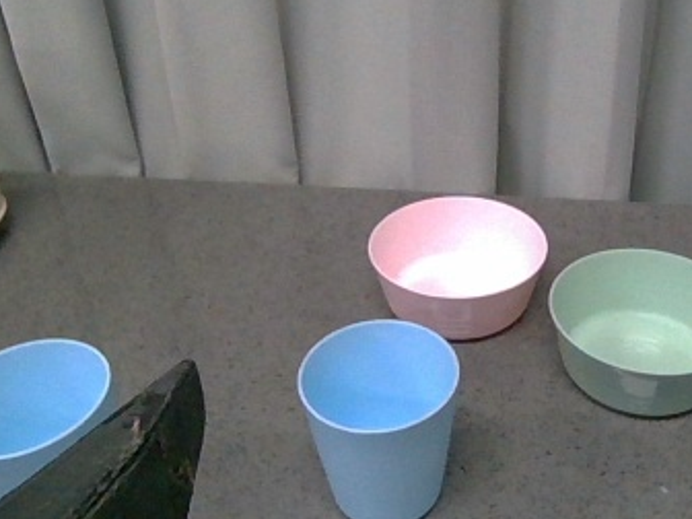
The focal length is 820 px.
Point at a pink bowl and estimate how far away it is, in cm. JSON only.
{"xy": [458, 260], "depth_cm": 60.2}
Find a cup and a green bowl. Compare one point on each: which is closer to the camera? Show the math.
Cup: pixel (379, 379), depth: about 43.1 cm
Green bowl: pixel (653, 328), depth: about 53.5 cm
Comparison: 43.1 < 53.5
Answer: cup
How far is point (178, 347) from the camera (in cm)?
53.0
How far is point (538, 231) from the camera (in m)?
0.565
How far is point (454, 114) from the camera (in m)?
0.657
